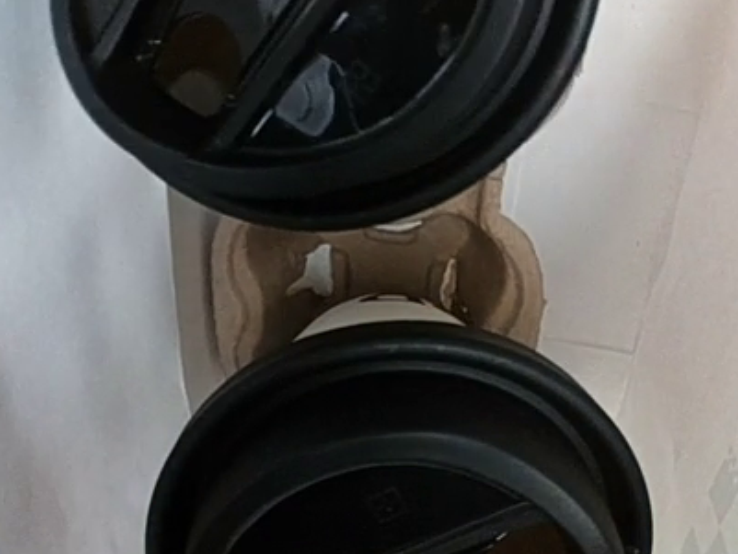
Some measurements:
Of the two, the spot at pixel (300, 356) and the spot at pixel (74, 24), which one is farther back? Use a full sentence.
In this photo, of the spot at pixel (300, 356) and the spot at pixel (74, 24), the more distant one is the spot at pixel (74, 24).
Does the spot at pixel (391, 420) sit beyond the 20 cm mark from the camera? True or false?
False
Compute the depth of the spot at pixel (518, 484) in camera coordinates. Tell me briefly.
The spot at pixel (518, 484) sits 7.9 cm from the camera.
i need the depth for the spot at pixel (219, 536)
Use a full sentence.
Relative to the camera, the spot at pixel (219, 536) sits at a depth of 8.0 cm.
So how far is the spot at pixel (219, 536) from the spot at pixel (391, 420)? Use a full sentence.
Between the spot at pixel (219, 536) and the spot at pixel (391, 420), the distance is 2.9 cm.
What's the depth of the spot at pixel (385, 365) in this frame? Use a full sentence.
Along the camera's viewing axis, the spot at pixel (385, 365) is 9.1 cm out.
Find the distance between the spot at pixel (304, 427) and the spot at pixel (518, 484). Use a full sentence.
As the crow flies, the spot at pixel (304, 427) to the spot at pixel (518, 484) is 3.0 cm.
